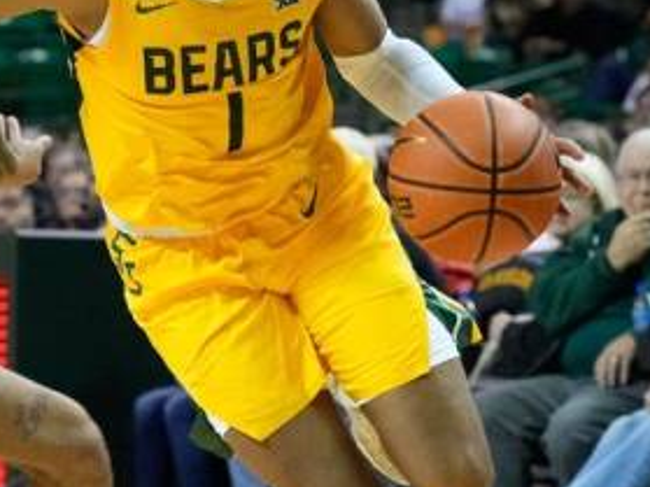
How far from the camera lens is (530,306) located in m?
8.52

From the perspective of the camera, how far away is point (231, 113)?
4572 mm

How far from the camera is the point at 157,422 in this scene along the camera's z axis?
8562mm

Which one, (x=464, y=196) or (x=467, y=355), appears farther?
(x=467, y=355)

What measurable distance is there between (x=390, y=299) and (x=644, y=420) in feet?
10.6

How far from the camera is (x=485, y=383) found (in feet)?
27.4

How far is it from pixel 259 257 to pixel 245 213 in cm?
8

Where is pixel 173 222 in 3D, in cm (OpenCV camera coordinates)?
(-27, -4, 467)

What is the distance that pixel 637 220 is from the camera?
8.11 m

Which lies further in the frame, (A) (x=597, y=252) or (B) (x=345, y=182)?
(A) (x=597, y=252)

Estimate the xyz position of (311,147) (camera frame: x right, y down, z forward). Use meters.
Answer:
(-0.03, -0.17, 4.72)

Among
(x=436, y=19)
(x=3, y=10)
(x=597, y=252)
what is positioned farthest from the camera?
(x=436, y=19)

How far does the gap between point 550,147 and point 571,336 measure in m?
3.68

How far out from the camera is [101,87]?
15.2ft

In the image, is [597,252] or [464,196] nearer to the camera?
[464,196]

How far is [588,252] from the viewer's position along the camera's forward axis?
836 centimetres

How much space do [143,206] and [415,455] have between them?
0.66 meters

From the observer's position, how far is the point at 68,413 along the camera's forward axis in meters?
5.25

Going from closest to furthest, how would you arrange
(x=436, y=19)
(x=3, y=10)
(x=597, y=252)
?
(x=3, y=10) → (x=597, y=252) → (x=436, y=19)

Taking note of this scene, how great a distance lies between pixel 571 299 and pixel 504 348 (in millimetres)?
299

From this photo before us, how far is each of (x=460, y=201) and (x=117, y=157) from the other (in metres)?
0.62

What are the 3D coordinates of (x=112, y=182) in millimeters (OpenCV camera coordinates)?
(-380, -109, 4711)

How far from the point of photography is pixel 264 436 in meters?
4.62
